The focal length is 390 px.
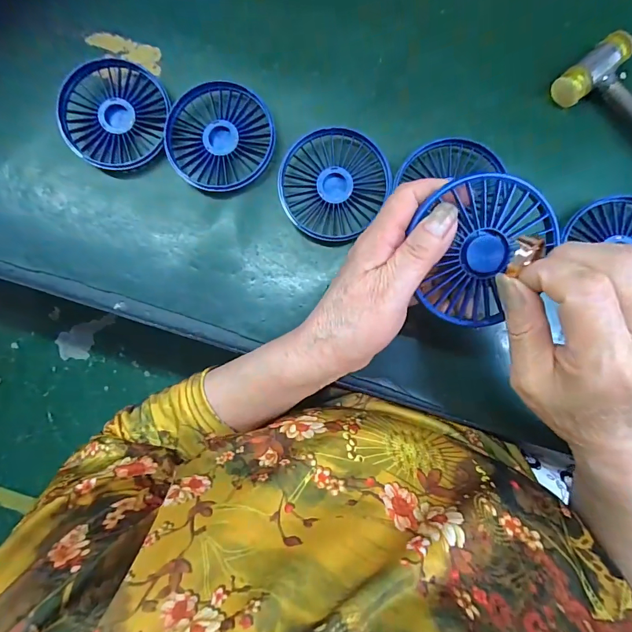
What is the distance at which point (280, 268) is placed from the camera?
32.3cm

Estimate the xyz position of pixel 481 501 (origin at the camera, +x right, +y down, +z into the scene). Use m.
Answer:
(0.093, 0.104, 0.219)

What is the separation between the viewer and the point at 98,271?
33.2 centimetres

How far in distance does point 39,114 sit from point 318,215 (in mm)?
262

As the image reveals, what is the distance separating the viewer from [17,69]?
1.116 feet

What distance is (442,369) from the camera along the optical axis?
0.315 metres

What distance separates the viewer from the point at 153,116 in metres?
0.332

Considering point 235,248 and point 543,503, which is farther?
point 235,248

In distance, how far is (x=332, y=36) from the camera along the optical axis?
0.327 meters

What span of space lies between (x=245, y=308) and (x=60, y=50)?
27.9 centimetres

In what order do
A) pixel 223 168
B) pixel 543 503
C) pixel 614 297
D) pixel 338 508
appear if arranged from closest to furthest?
pixel 614 297 < pixel 338 508 < pixel 543 503 < pixel 223 168

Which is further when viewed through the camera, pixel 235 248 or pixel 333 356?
pixel 235 248

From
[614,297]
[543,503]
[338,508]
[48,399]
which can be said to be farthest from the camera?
[48,399]

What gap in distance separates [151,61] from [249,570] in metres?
0.385

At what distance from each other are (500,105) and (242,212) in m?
0.233

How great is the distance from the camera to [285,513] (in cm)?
20.0

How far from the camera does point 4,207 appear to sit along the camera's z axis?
13.47 inches

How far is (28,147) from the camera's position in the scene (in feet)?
1.133

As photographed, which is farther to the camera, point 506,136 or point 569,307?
point 506,136

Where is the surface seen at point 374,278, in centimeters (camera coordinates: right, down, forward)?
(3.1, -2.0, 21.0)

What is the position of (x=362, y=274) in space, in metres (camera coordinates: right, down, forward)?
(0.025, -0.023, 0.212)

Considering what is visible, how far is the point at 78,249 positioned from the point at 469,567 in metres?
0.361

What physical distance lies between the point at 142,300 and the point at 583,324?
30.8 centimetres
